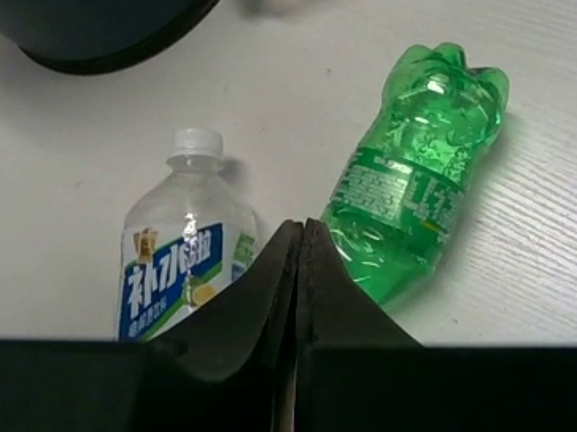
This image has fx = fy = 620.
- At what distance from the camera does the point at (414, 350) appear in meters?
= 0.034
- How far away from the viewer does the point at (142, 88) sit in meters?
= 0.430
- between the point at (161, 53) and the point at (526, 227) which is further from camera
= point at (161, 53)
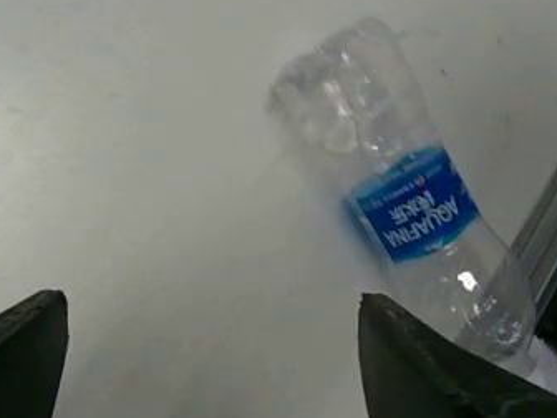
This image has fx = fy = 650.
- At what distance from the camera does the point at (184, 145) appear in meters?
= 0.349
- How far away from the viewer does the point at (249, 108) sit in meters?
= 0.366
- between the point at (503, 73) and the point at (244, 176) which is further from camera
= point at (503, 73)
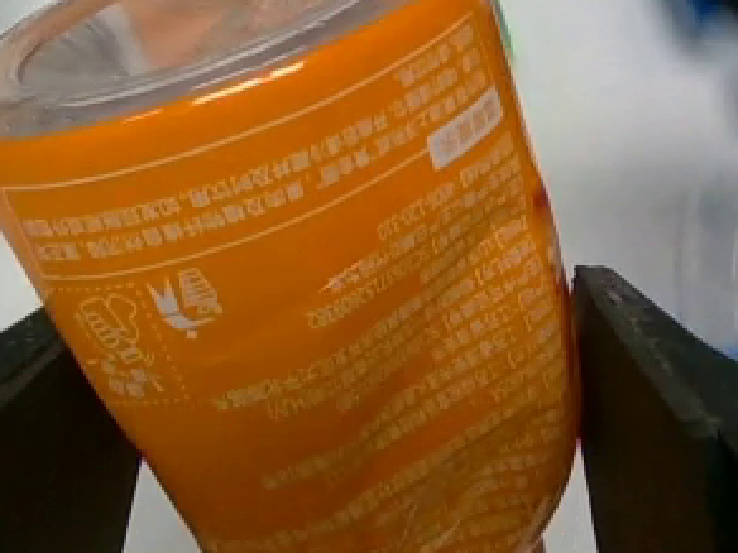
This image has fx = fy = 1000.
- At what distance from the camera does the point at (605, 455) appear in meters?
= 0.126
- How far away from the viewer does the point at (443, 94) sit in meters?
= 0.095
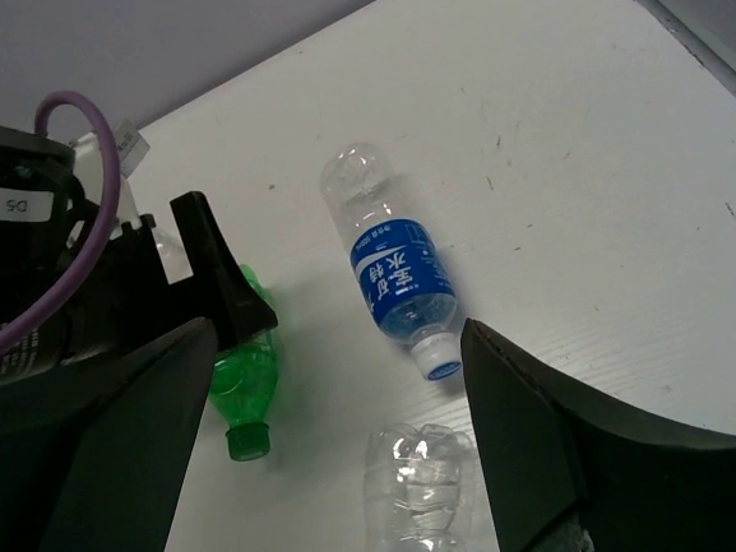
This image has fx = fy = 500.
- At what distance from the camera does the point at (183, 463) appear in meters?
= 0.121
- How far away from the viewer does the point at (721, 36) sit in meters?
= 0.422
